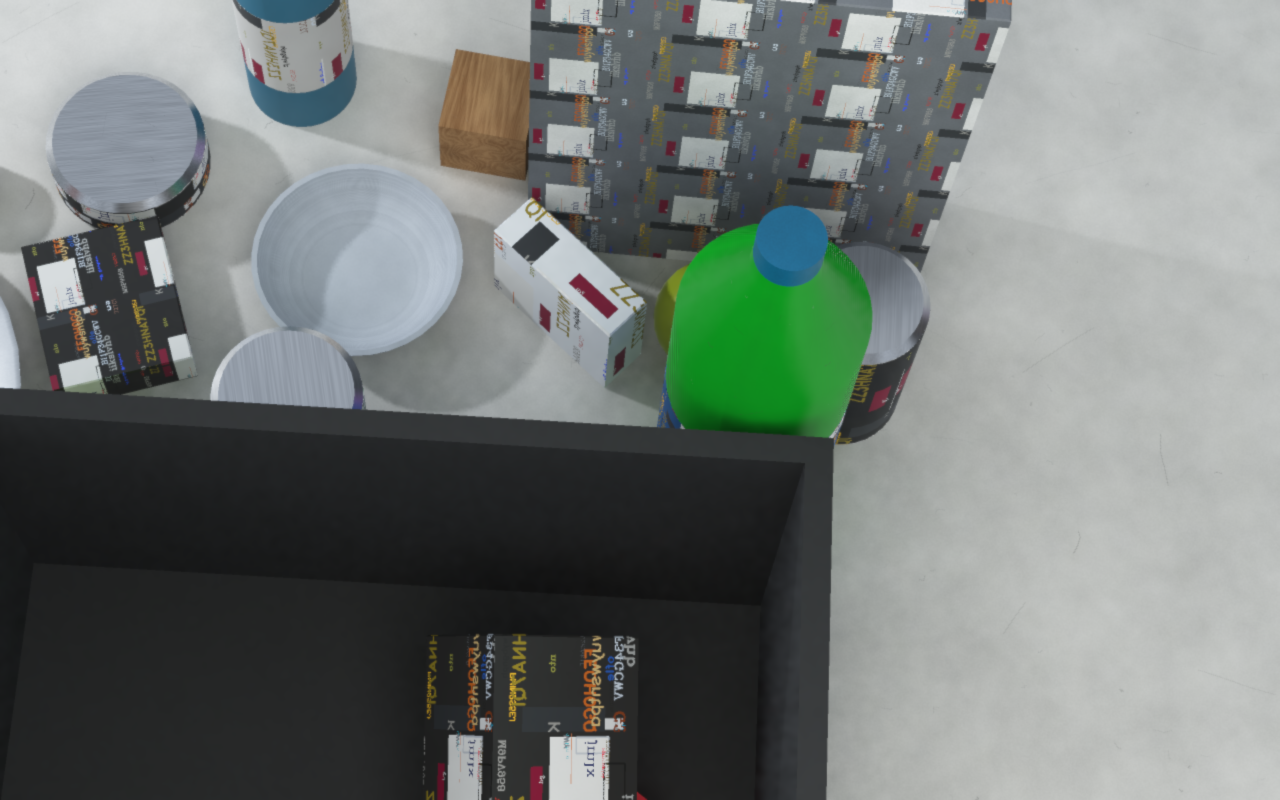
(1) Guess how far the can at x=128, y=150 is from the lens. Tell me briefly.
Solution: The can at x=128, y=150 sits 4.5 ft from the camera.
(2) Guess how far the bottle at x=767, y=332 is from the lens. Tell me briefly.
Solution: The bottle at x=767, y=332 sits 3.6 ft from the camera.
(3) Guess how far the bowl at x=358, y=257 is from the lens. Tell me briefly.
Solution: The bowl at x=358, y=257 sits 4.6 ft from the camera.
